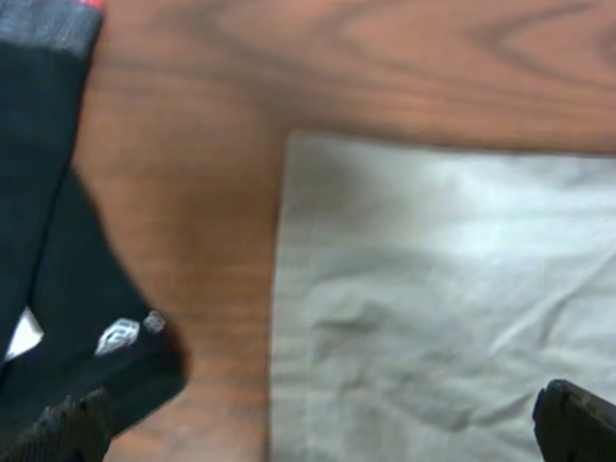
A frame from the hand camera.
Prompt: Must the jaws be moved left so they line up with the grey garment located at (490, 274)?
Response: no

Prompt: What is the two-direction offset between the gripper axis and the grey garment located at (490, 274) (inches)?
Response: right: 3.8, down: 2.4

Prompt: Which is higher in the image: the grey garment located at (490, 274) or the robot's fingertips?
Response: the grey garment located at (490, 274)

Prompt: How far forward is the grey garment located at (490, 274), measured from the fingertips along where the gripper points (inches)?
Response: 6.3

